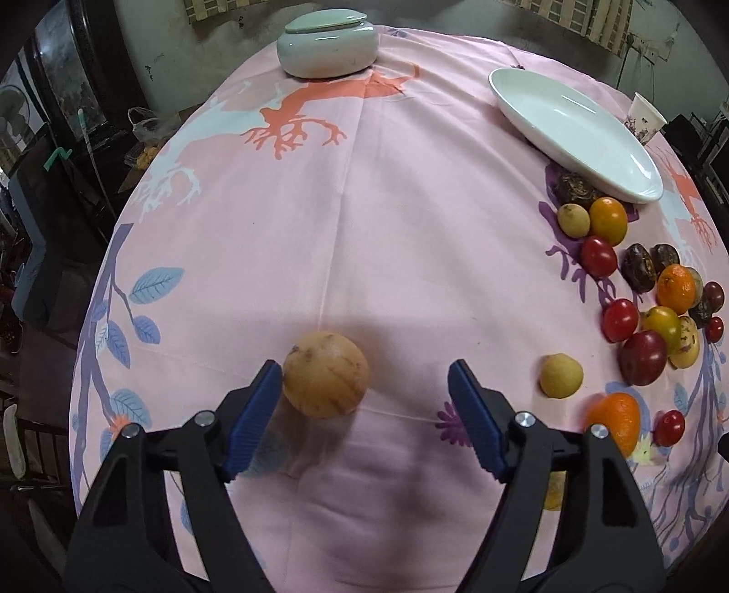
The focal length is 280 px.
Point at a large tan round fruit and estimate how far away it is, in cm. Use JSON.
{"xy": [325, 369], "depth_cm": 11.8}
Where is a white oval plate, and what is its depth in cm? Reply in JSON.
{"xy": [563, 122], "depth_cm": 24.7}
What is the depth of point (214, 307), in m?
0.16
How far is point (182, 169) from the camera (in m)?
0.21
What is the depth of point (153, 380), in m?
0.14
